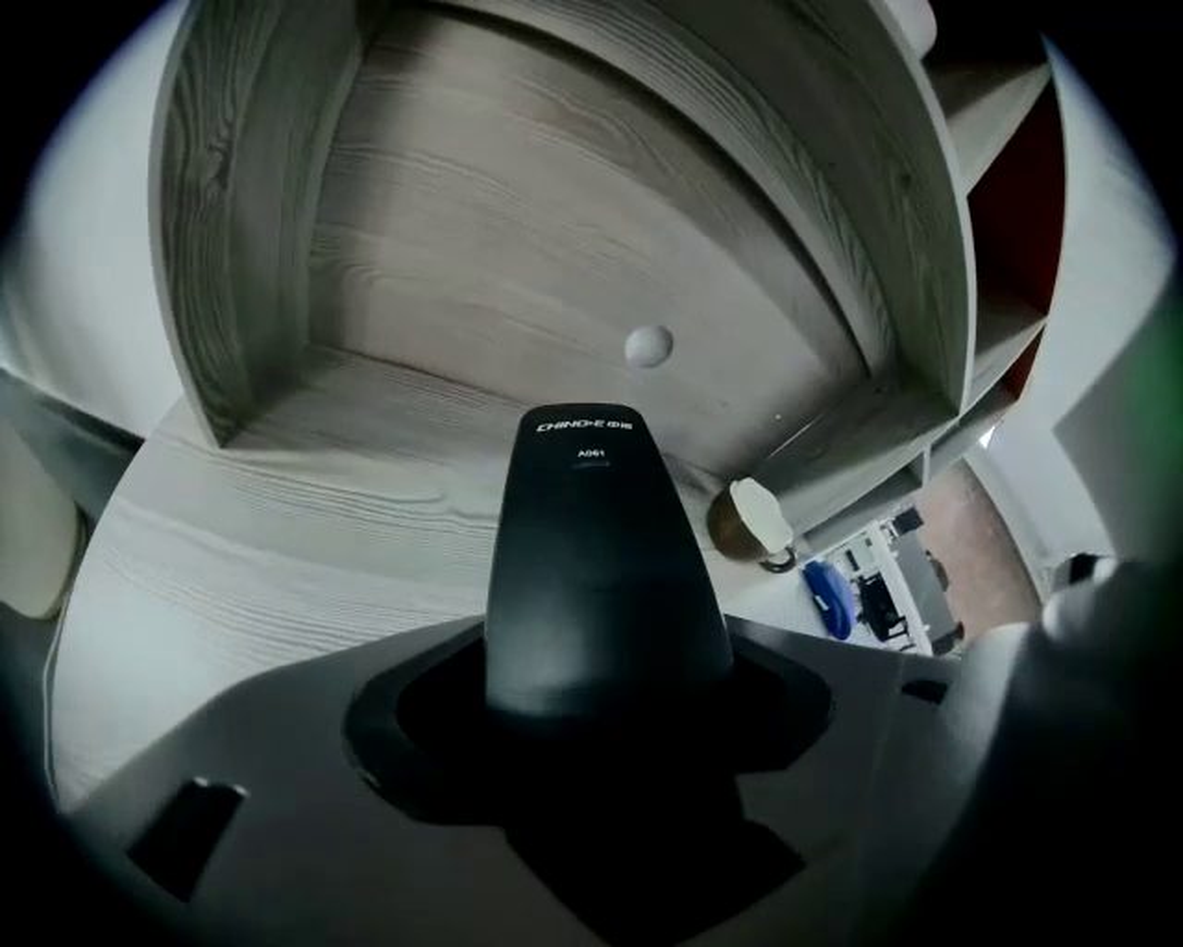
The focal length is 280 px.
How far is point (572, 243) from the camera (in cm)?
17.0
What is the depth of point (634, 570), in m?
0.094
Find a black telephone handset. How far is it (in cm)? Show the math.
Position in the image: (601, 553)
Endpoints: (488, 594), (694, 532)
Span in pixels = √((694 − 488)² + (594 − 532)²) = 215 px
Actual span ≈ 7.9 cm
Depth = focal length × actual span / span in pixels = 280 × 7.9 / 215 = 10.3 cm
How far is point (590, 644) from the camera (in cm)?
7.9
